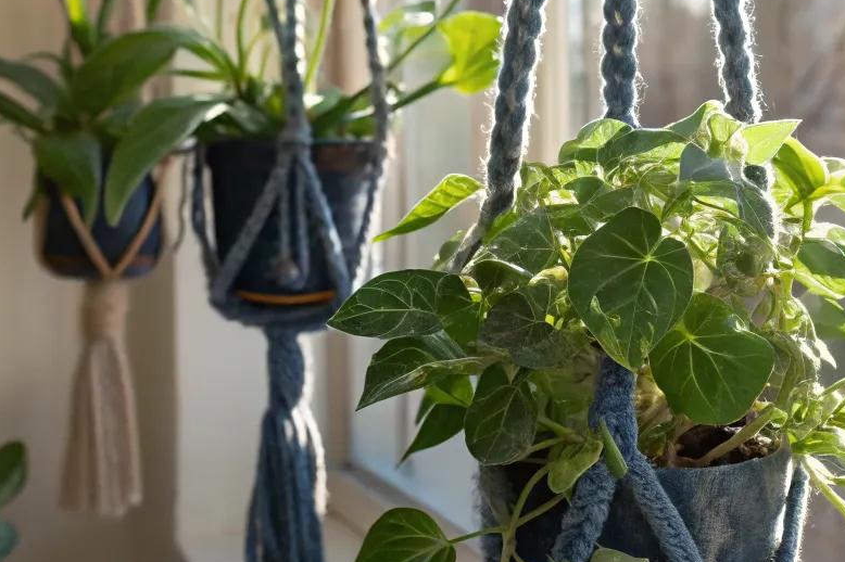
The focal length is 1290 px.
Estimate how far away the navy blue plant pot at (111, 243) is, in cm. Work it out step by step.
Edge pixels: (35, 228), (165, 228)
True size ≈ 11.5 cm
Apparent size = 165 - 35 = 130 px
Distance from the camera = focal length * true size / apparent size = 1290 * 11.5 / 130 = 114.1 cm
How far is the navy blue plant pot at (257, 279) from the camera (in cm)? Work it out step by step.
Edge pixels: (273, 138), (273, 314)
True size ≈ 12.4 cm
Apparent size = 314 - 138 = 176 px
Distance from the camera = focal length * true size / apparent size = 1290 * 12.4 / 176 = 90.9 cm
